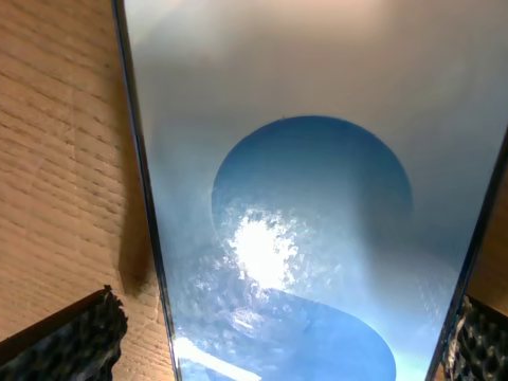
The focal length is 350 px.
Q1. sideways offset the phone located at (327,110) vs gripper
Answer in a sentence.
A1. To be in line with the phone located at (327,110), the fingertips should slide 0.011 m right.

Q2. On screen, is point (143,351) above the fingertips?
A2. No.

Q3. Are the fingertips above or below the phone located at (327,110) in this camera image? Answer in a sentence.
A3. In the camera image, the fingertips are below the phone located at (327,110).

